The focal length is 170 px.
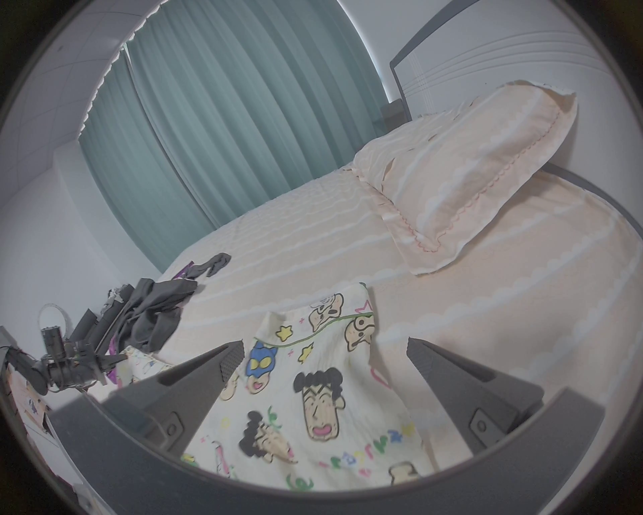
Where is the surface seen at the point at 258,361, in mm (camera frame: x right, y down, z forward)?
(-70, 116, 171)

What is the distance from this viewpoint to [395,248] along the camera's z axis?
231 millimetres

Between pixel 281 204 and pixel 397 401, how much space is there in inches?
32.12

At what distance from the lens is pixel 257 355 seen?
6.92 inches

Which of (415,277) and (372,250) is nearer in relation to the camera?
(415,277)

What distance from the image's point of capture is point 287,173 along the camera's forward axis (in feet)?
4.065

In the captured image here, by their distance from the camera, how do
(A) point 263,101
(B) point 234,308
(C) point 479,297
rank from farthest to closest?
(A) point 263,101 → (B) point 234,308 → (C) point 479,297

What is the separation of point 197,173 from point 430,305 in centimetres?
177.3

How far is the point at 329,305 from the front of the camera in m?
0.201

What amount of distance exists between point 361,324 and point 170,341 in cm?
43.5

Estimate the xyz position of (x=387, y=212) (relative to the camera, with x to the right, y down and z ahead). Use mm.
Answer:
(124, -84, 303)

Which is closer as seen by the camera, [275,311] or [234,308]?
[275,311]

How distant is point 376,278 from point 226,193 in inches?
60.72

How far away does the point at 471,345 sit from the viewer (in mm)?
107

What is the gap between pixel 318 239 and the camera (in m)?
0.349

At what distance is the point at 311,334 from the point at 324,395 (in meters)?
0.069

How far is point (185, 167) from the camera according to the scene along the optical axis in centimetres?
118.2

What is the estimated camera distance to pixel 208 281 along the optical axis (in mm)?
454

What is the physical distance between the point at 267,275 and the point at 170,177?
1.776m

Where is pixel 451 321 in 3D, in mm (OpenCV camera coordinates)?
(119, 58, 131)

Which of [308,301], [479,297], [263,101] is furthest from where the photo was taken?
[263,101]

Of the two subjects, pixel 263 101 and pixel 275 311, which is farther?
pixel 263 101

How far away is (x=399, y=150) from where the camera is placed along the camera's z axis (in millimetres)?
312
